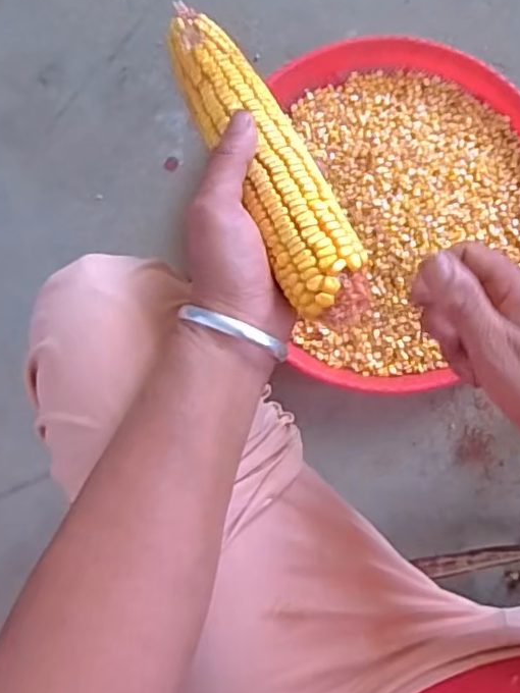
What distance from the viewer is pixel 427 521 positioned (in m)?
0.789

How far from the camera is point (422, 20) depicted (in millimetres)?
813

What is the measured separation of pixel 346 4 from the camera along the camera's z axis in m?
0.817

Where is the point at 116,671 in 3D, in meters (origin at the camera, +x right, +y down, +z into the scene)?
(-0.056, 0.131, 0.273)

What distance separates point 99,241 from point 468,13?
0.635m

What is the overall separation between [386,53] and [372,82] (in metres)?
0.049

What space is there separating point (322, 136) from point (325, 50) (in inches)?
4.44

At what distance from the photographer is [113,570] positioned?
28.2cm

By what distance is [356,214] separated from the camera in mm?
747

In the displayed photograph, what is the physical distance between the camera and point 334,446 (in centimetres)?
79.9

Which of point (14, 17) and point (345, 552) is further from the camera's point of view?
point (14, 17)

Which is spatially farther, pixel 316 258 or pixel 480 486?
pixel 480 486

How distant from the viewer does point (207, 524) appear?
304 mm

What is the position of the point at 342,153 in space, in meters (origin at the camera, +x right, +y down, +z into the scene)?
(0.112, -0.263, 0.780)

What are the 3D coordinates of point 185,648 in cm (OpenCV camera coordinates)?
(-3.2, 13.6, 29.9)

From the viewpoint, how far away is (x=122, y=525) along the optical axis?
0.286 metres

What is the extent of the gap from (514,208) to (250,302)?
1.936ft

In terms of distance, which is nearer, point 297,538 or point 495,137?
point 297,538

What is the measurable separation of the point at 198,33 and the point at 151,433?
0.244 meters

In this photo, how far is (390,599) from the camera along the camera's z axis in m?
0.394

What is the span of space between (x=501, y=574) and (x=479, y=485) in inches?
4.27

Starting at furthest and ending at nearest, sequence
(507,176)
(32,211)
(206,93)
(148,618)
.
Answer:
(32,211)
(507,176)
(206,93)
(148,618)

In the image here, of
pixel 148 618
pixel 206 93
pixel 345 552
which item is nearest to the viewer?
pixel 148 618
